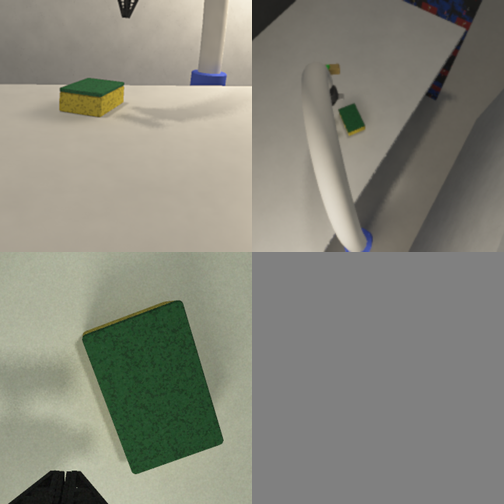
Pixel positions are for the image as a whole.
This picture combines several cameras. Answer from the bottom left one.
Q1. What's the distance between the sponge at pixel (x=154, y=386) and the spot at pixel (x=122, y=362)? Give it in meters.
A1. 0.028 meters

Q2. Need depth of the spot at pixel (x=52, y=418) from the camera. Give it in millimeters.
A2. 254 millimeters

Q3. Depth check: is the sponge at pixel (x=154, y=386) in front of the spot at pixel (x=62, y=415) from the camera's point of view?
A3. yep

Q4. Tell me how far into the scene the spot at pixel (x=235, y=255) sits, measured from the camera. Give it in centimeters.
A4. 24.5 centimeters

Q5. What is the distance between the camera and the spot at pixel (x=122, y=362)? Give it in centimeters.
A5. 21.3 centimeters

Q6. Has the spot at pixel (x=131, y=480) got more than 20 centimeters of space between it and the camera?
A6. yep

